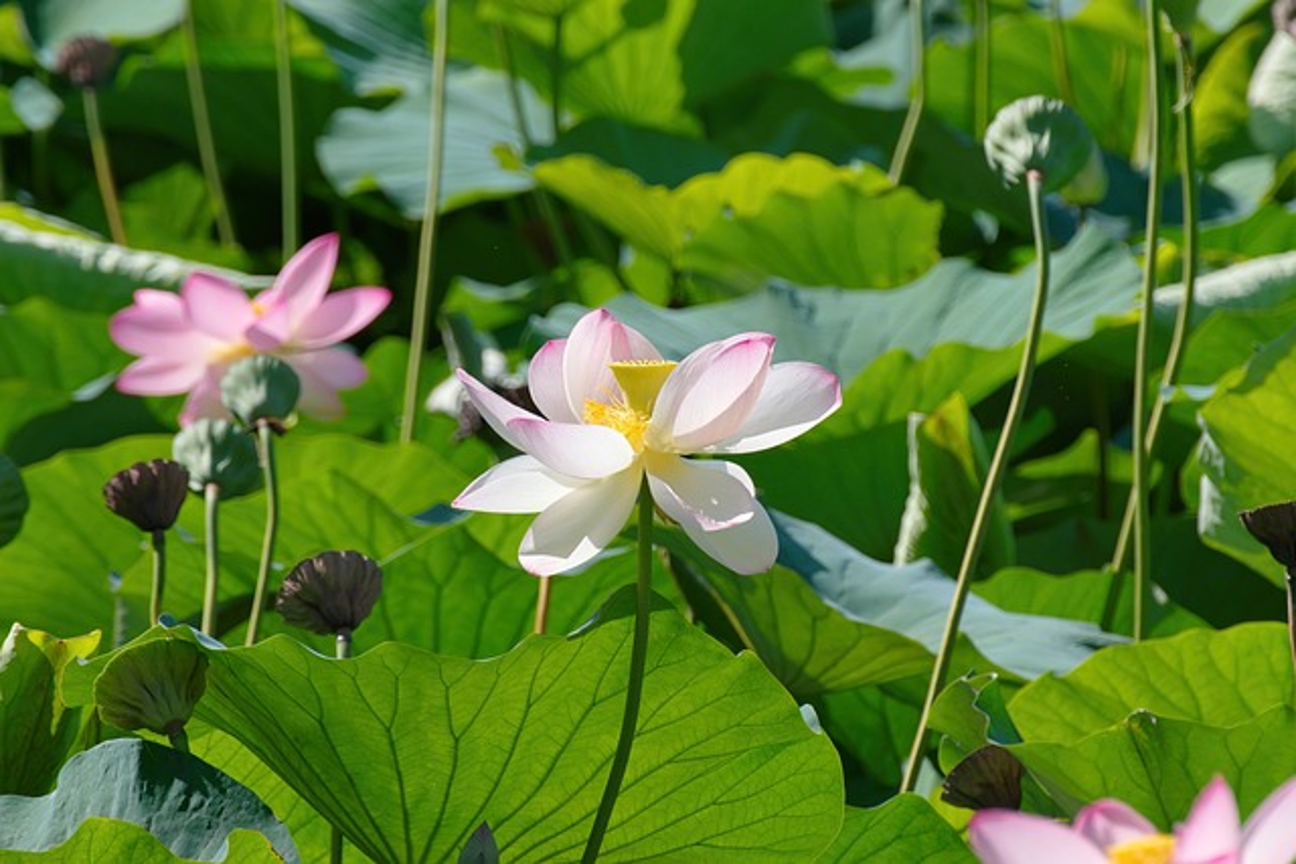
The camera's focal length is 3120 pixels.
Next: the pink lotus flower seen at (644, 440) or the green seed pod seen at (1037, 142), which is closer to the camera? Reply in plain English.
Comparing how far the pink lotus flower seen at (644, 440) and the green seed pod seen at (1037, 142) are from the camera, the nearer is the pink lotus flower.
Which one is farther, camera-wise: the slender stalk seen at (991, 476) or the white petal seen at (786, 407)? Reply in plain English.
Between the slender stalk seen at (991, 476) and the white petal seen at (786, 407), the greater distance from the camera belongs to the slender stalk.
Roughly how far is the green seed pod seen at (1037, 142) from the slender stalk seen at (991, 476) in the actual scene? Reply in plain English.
Measured in 3D, the distance from the green seed pod seen at (1037, 142) to the slender stalk seen at (991, 476) is 23.1cm.
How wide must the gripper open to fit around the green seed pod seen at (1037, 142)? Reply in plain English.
The real width of the green seed pod seen at (1037, 142) is roughly 7.2cm.
